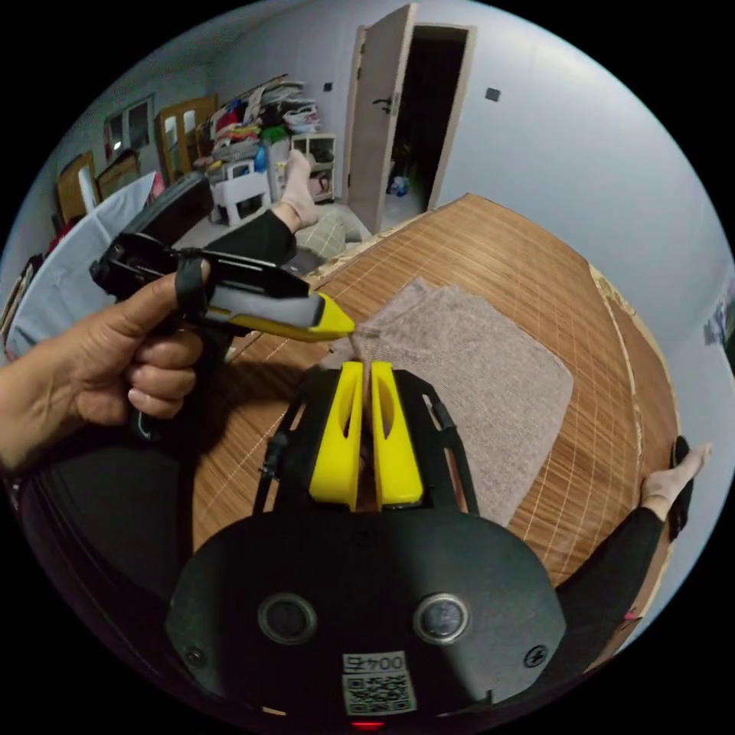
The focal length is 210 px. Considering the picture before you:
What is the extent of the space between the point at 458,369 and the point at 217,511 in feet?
1.26

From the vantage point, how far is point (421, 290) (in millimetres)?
383

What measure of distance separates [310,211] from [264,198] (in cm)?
222.0

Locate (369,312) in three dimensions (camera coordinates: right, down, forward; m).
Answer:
(-0.003, -0.103, 0.362)

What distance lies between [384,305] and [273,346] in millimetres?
191

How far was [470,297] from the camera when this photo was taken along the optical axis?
0.40 meters

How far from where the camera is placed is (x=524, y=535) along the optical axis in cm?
20.1

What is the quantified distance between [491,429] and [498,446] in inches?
1.05

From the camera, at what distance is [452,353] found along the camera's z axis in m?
0.32

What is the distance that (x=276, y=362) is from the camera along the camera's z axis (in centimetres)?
29.6

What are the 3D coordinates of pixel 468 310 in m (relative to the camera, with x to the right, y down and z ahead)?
(0.187, -0.118, 0.376)

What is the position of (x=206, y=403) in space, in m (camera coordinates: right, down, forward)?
(-0.237, 0.045, 0.252)

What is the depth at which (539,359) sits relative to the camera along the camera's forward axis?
34.0cm

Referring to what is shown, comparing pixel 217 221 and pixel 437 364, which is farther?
pixel 217 221

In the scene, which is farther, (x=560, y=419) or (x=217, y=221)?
(x=217, y=221)

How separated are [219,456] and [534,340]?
1.916 feet

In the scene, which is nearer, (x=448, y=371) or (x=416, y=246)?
(x=448, y=371)

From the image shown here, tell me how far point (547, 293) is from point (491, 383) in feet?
1.60

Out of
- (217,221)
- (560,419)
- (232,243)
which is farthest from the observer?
(217,221)

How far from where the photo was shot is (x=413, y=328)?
33.0 cm

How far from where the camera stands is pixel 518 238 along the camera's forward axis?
2.340 feet

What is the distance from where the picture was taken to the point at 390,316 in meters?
0.34

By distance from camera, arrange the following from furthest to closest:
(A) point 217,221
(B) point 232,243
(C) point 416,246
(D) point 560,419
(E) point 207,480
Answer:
(A) point 217,221 > (C) point 416,246 > (B) point 232,243 > (D) point 560,419 > (E) point 207,480
